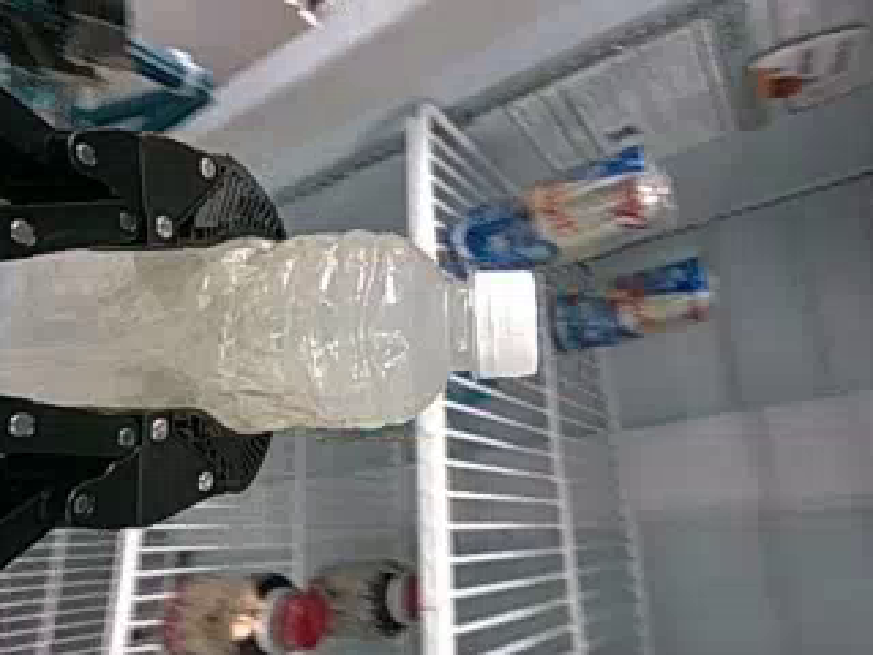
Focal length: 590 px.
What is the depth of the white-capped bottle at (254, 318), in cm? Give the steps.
Actual size ≈ 4.9 cm
Endpoints: (251, 240), (260, 431)
Size in the image = sqrt((260 - 251)^2 + (431 - 240)^2) = 191 px
Depth = focal length * actual size / size in the image = 590 * 4.9 / 191 = 15.1 cm
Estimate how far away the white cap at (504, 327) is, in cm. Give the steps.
Actual size ≈ 2.8 cm
Endpoints: (504, 274), (504, 375)
Size in the image = 375 - 274 = 101 px
Depth = focal length * actual size / size in the image = 590 * 2.8 / 101 = 16.4 cm
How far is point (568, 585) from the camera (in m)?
0.423
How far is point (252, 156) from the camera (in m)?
0.455
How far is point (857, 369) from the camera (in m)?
0.521
